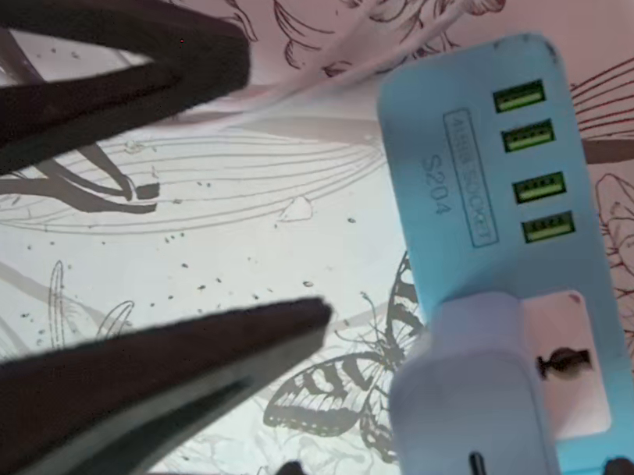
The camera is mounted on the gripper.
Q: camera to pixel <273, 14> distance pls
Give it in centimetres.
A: 17.7 centimetres.
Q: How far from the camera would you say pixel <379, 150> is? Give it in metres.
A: 0.167 metres.
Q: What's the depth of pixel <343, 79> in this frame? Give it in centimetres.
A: 16.9 centimetres.
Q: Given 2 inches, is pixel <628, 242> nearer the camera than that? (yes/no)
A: No.
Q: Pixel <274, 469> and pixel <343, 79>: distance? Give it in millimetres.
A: 124 millimetres.
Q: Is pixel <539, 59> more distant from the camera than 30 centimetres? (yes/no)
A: No.
